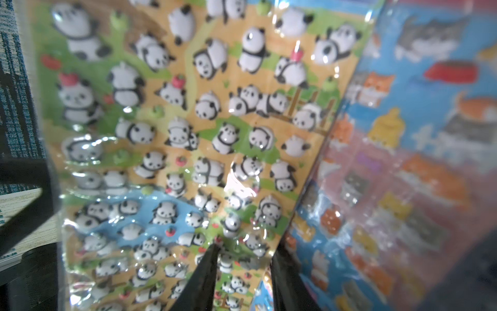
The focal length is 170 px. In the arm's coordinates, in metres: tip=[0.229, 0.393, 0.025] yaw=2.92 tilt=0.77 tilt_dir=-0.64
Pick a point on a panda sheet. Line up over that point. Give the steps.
Panda sheet: pixel (188, 121)
Going straight down, the gripper lands at: (246, 253)
Gap right in the image ≈ -0.008 m
Gap up in the image ≈ 0.066 m
Image right, in the arm's axes = (cos(yaw), sin(yaw)) = (cos(2.92), sin(2.92)) = (-0.976, 0.220)
Image up, in the arm's axes = (-sin(yaw), cos(yaw)) = (-0.220, -0.976)
Move = gap right × image right + gap up × image up = -0.008 × (-0.976, 0.220) + 0.066 × (-0.220, -0.976) = (-0.007, -0.066) m
Goal = tip + move = (0.229, 0.393) + (-0.007, -0.066) = (0.222, 0.327) m
Length of the move = √((-0.007)² + (-0.066)²) = 0.066 m
Lined up before the move (within 0.02 m)? 0.066 ≥ 0.02, so no
